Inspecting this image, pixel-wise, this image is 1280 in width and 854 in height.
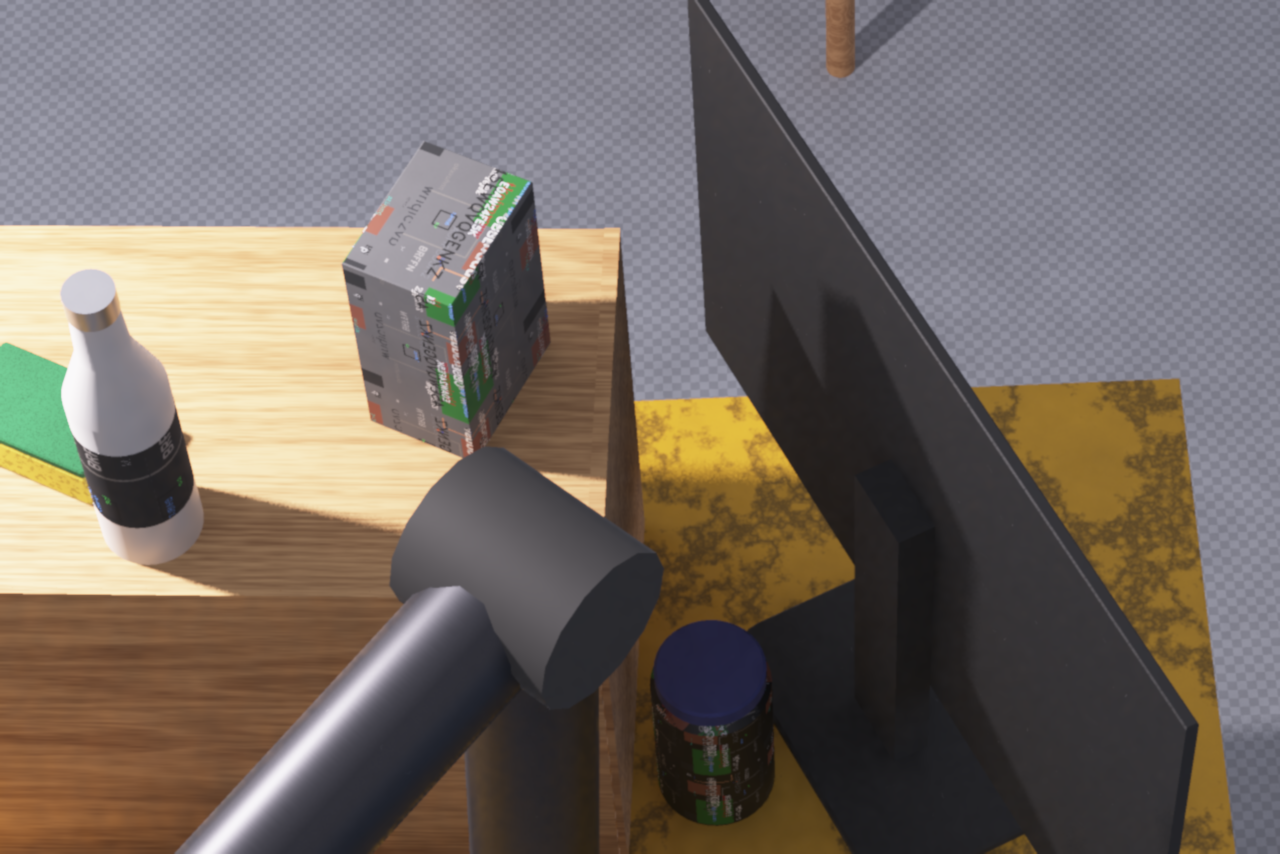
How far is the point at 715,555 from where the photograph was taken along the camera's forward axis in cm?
261.8

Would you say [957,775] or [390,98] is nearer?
[957,775]

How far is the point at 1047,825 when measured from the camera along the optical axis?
7.667 ft

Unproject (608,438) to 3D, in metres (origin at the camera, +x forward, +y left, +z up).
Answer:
(2.269, 0.019, -0.007)

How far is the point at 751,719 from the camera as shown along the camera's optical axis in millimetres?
2401

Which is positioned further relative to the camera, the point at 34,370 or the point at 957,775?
the point at 957,775

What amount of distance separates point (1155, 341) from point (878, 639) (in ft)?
3.87

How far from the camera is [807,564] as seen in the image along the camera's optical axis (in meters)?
2.61

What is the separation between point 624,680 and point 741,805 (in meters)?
0.12

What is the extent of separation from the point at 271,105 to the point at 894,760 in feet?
4.72

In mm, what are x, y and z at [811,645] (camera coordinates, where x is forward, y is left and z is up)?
(2563, -115, -146)

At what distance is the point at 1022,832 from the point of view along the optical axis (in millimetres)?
2482

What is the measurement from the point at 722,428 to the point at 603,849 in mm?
352

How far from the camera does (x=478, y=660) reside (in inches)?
76.96

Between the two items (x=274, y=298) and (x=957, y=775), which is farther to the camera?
(x=957, y=775)

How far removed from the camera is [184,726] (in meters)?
2.35

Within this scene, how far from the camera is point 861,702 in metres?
2.53
